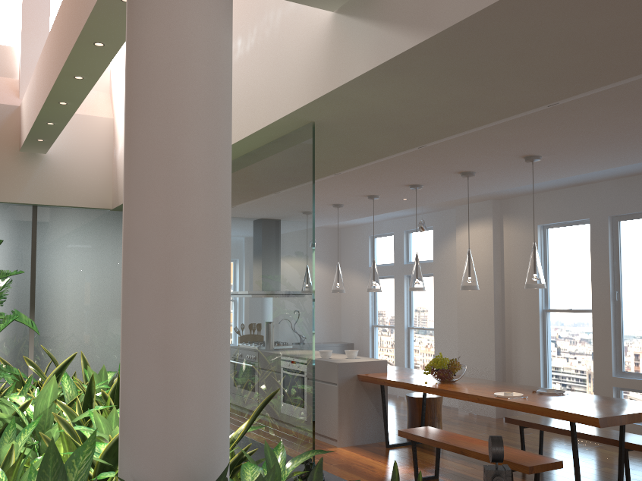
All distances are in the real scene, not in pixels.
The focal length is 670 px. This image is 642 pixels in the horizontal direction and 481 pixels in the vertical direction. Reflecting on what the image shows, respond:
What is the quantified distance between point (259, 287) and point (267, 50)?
1186 millimetres

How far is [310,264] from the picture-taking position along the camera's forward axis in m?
3.04

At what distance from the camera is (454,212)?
362 inches

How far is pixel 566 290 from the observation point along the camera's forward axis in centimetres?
761

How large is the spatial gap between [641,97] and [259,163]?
2.06 meters

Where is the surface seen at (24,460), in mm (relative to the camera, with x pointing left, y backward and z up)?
(1254, -2852, -933)

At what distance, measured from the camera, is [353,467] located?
5.79 m

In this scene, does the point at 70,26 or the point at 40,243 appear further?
the point at 40,243

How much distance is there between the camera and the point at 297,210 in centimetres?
318

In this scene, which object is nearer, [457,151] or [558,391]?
[457,151]

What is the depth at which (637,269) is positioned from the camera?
6777mm

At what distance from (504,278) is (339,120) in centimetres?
578

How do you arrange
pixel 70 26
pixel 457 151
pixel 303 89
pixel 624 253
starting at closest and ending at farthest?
pixel 303 89 → pixel 70 26 → pixel 457 151 → pixel 624 253

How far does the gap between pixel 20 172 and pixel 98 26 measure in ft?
9.91

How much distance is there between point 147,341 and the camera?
1.92 metres

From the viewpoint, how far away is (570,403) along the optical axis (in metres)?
4.77

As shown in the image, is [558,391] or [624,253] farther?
[624,253]

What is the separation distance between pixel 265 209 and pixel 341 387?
358 centimetres

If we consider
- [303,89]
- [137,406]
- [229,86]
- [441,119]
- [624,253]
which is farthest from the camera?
[624,253]

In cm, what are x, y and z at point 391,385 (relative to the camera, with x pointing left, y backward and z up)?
(-66, -627, -136)

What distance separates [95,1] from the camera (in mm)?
2905

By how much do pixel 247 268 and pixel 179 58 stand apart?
1819 mm

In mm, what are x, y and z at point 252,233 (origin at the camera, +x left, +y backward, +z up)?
(370, -3641, 38)
